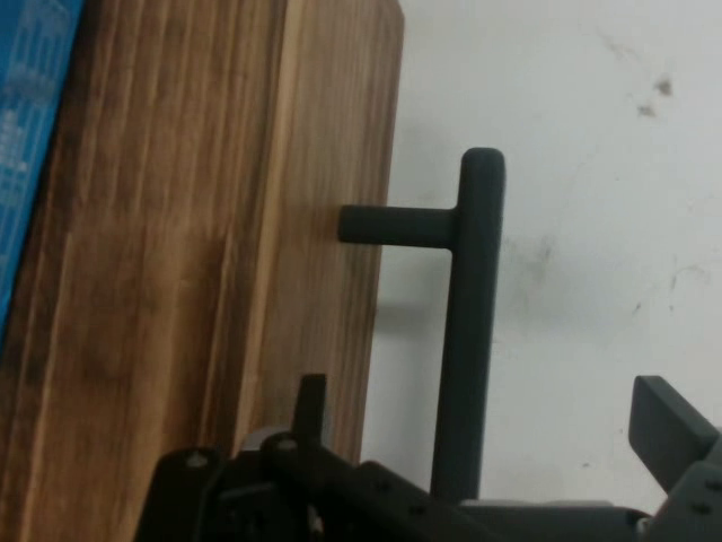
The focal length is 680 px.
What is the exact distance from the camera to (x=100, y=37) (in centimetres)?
19.5

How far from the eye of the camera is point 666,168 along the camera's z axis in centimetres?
28.0

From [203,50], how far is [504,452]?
0.640 feet

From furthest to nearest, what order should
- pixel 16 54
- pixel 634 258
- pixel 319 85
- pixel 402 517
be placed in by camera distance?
1. pixel 634 258
2. pixel 319 85
3. pixel 16 54
4. pixel 402 517

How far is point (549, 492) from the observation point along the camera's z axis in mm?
277

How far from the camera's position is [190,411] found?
0.18 m

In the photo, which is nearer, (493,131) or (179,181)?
(179,181)

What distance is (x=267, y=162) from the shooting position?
188 mm

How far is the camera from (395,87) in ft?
1.00

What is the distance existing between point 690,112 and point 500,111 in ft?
0.25

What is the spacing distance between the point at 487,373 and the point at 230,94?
126 millimetres

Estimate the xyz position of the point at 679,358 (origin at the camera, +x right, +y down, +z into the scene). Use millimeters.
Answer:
(124, 35, 270)

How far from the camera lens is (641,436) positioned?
0.17 m

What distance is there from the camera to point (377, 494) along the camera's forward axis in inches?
4.17

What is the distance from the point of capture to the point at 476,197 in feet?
0.75

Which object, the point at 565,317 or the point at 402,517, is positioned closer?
the point at 402,517

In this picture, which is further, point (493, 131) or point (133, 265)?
point (493, 131)

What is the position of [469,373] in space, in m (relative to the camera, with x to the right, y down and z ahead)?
(0.037, 0.035, 0.232)

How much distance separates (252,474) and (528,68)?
0.765ft

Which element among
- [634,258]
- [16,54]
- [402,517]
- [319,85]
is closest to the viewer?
[402,517]

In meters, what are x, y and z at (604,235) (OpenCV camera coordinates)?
(0.100, -0.014, 0.283)

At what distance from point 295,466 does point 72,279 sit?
10.1cm

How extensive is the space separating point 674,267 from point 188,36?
20.2cm
